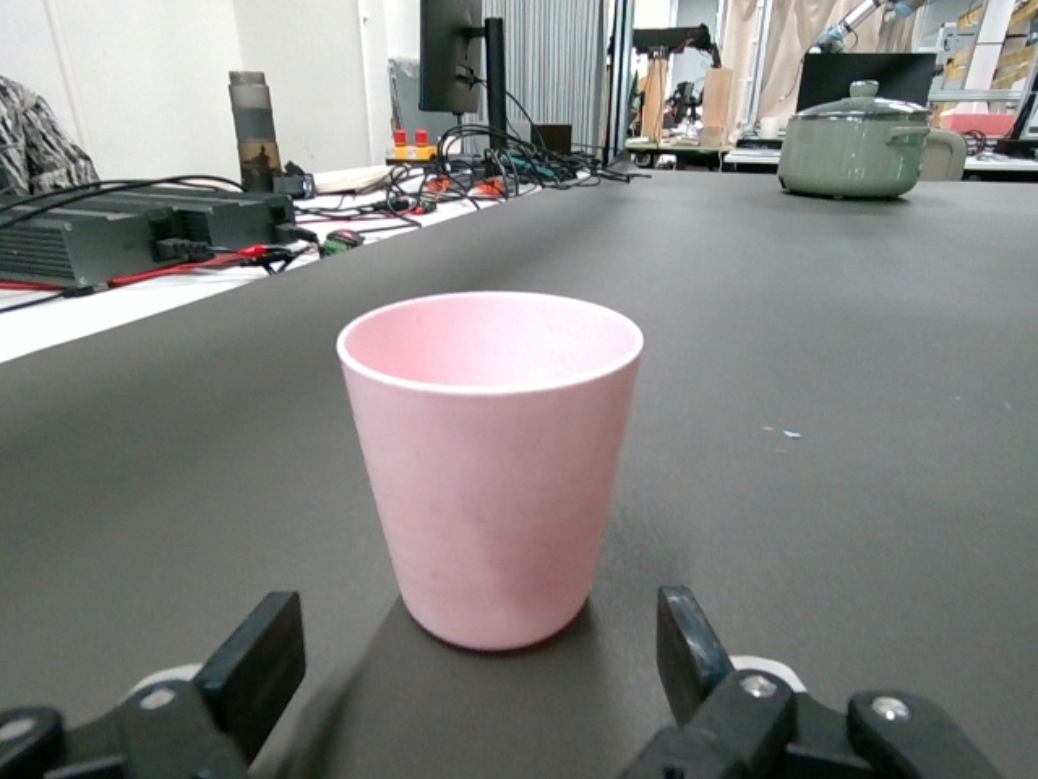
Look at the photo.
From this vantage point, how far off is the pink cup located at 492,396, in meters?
0.13 meters, roughly.
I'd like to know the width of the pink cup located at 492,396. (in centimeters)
It's about 6 centimeters across.
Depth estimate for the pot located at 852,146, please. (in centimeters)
Close to 108 centimeters.
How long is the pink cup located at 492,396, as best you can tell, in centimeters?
around 10 centimeters
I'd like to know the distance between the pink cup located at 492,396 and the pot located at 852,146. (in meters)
Just about 1.19 meters.
